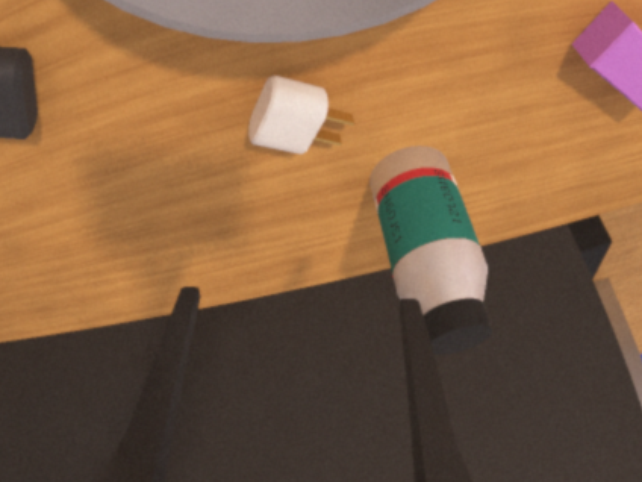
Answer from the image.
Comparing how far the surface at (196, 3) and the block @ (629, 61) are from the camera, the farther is the block @ (629, 61).
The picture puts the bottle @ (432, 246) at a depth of 213 mm.
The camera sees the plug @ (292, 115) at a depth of 194 mm.
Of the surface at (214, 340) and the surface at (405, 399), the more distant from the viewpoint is the surface at (214, 340).
